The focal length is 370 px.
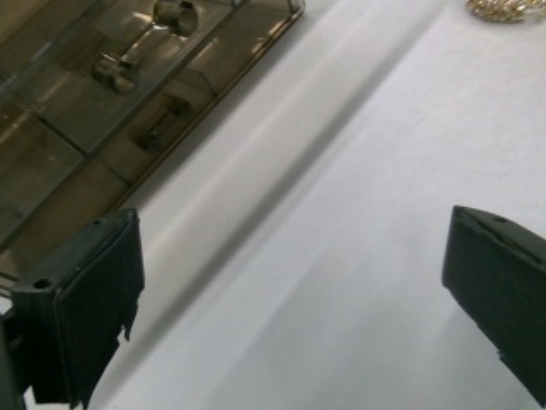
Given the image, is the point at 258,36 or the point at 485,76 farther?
the point at 258,36

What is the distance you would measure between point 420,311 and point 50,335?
105 mm

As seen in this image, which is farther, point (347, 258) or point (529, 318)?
point (347, 258)

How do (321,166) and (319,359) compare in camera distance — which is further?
(321,166)

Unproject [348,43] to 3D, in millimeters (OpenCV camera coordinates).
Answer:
(41, -87, 201)

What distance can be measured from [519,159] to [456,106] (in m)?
0.03

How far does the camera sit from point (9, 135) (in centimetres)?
9.5

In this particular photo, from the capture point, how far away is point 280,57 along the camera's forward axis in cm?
21.7

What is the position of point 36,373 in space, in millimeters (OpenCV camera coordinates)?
(-41, 29, 61)

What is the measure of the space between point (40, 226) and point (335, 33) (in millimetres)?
187

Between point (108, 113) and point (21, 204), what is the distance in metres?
0.04

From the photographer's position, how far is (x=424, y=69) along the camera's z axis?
0.17 meters

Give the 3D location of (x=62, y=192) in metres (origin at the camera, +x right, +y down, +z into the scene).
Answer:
(-0.104, -0.006, 0.175)

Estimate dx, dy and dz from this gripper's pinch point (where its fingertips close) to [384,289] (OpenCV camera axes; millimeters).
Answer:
(33, 22, 15)

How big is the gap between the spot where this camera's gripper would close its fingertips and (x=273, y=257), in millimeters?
40

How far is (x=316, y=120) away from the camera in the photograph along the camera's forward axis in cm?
18.1

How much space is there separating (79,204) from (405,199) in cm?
15.5

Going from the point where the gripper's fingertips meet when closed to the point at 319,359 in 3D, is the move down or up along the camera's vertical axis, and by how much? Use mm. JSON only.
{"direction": "down", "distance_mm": 45}

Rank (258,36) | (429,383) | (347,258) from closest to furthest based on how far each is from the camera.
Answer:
(429,383)
(347,258)
(258,36)

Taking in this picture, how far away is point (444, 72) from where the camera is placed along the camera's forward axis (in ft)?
0.55

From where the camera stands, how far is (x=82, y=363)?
66mm

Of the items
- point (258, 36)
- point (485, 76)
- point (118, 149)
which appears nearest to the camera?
point (485, 76)

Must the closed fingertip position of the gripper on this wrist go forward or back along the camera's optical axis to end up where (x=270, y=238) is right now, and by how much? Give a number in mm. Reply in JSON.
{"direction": "forward", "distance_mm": 42}

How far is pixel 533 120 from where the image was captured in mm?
141

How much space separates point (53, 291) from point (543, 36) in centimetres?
19.8

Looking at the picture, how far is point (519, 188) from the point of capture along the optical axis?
13.0cm

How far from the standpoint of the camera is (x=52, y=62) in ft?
0.31
